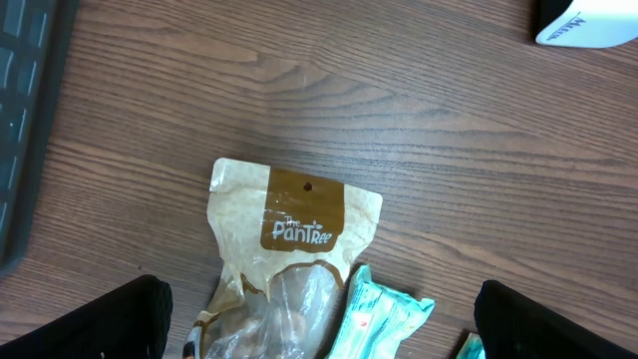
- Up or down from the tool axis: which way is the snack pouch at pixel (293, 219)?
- down
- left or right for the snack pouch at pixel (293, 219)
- left
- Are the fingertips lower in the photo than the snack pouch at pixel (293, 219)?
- yes
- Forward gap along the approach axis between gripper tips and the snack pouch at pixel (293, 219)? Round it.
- 14 centimeters
